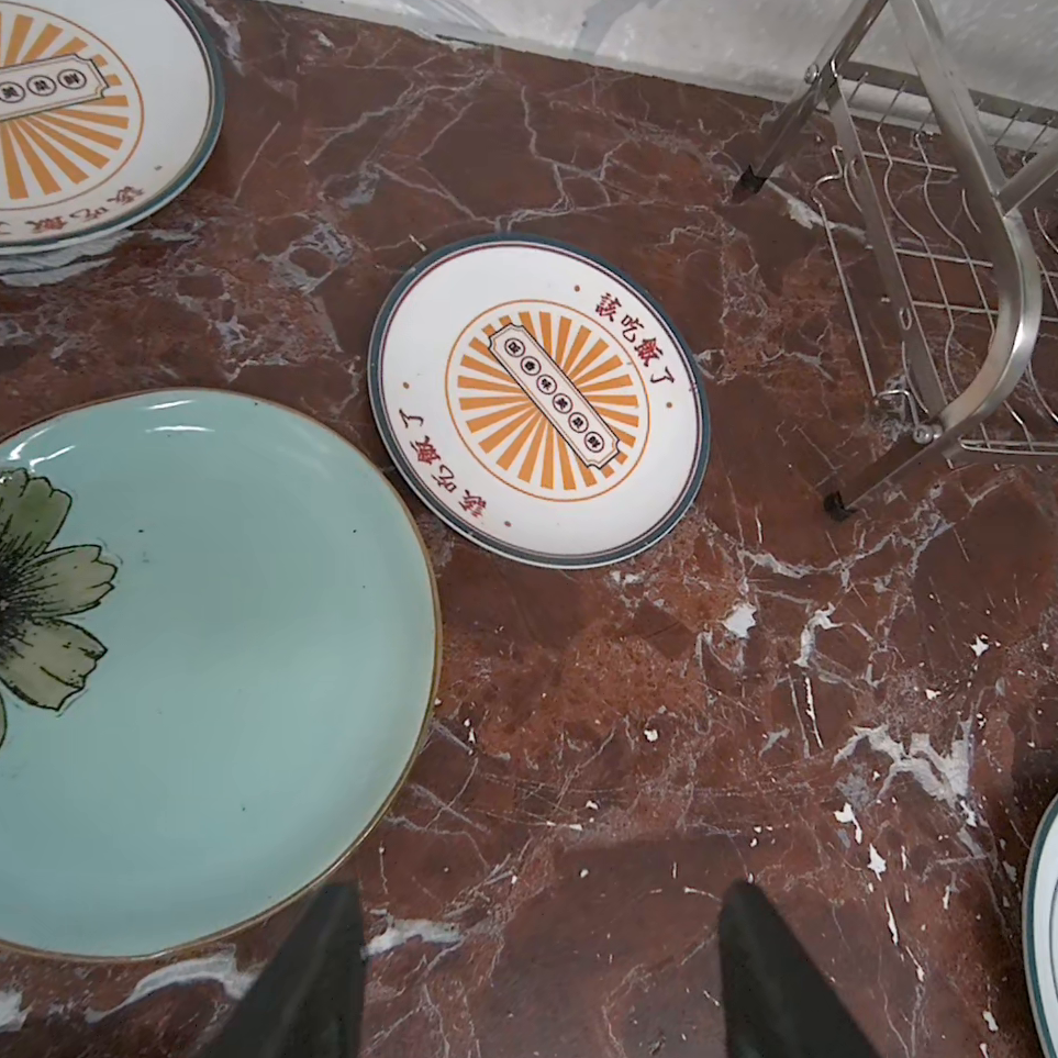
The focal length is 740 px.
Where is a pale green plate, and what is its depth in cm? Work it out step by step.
Pixel: (187, 671)
Opposite edges: (52, 418), (224, 935)
Size in the image = √((224 − 52)² + (935 − 418)²) = 545 px
Real size ≈ 19.3 cm
Depth = focal length × real size ÷ size in the image = 740 × 19.3 ÷ 545 = 26.2 cm
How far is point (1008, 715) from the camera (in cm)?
42.0
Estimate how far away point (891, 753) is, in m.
0.386
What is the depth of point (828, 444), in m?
0.450
